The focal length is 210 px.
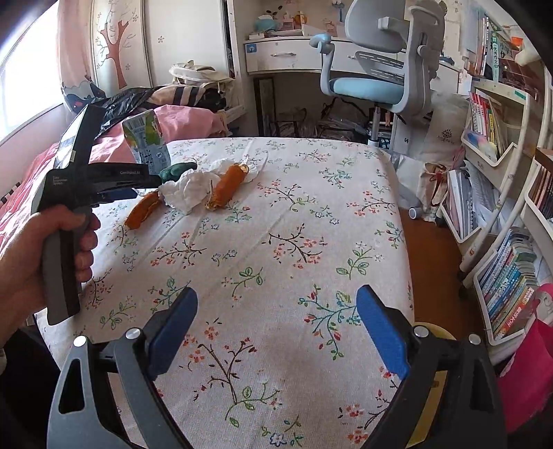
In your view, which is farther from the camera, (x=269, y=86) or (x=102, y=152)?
(x=269, y=86)

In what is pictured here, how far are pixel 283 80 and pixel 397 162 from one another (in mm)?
1110

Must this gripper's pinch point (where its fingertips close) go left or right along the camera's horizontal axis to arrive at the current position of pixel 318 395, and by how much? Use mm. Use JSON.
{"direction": "right", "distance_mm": 22}

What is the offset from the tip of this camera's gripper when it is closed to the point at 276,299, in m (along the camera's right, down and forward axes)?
(-0.001, 0.011, 0.019)

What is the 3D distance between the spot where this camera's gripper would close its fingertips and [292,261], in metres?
0.05

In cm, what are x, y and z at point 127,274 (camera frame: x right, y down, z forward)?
(-14.8, 4.2, 17.1)

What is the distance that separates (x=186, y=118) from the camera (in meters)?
0.56

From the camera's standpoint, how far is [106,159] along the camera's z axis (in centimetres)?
35.8

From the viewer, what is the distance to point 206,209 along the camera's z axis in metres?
0.24

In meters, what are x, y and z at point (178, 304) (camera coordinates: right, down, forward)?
(-0.045, 0.033, 0.087)

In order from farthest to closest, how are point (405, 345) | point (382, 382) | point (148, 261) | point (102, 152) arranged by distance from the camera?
point (102, 152), point (148, 261), point (382, 382), point (405, 345)

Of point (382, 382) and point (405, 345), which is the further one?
point (382, 382)

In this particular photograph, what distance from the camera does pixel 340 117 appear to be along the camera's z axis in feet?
4.23

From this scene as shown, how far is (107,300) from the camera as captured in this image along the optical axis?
146 mm

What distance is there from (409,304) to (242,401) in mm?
131

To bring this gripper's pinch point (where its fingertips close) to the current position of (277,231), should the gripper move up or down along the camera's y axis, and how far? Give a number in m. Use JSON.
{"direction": "up", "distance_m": 0.037}

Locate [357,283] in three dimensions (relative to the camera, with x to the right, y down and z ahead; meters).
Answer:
(0.062, 0.039, 0.150)

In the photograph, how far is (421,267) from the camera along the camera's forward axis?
644 millimetres

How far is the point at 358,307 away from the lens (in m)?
0.10

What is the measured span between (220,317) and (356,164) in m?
0.28

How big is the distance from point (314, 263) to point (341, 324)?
0.189 ft

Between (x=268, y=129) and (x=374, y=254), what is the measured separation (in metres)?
1.37

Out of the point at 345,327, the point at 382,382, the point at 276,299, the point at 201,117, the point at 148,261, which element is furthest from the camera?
the point at 201,117

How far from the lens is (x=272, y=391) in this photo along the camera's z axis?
0.321 ft

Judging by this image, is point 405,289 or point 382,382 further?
point 405,289

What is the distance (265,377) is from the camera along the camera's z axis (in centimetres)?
10.5

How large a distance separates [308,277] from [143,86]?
156.1 centimetres
